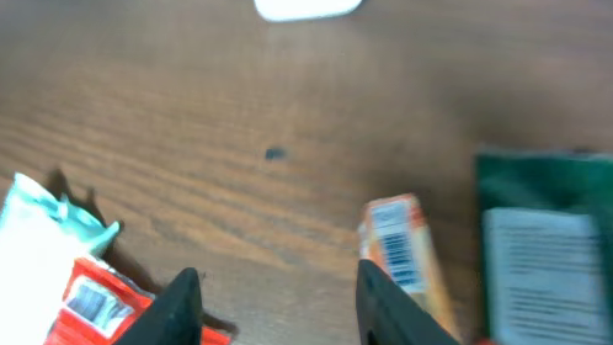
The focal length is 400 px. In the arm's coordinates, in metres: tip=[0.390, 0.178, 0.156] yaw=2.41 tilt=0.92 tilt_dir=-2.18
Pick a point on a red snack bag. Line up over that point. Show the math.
Red snack bag: pixel (105, 302)
Spot straight below the gripper: (312, 336)
Error right in the image ≈ -0.120 m
Error up in the image ≈ 0.017 m
Image right, in the arm's axes = (cos(yaw), sin(yaw)) = (cos(2.41), sin(2.41)) = (-0.744, 0.668)
Image up, in the arm's axes = (-sin(yaw), cos(yaw)) = (-0.668, -0.744)
Move = error right × image right + error up × image up = -0.120 × (-0.744, 0.668) + 0.017 × (-0.668, -0.744) = (0.078, -0.093) m
New position = tip + move = (0.390, 0.178) + (0.078, -0.093) = (0.468, 0.085) m
Length of the move = √(0.078² + (-0.093)²) = 0.121 m
Already lined up (within 0.02 m)? 0.121 ≥ 0.02, so no
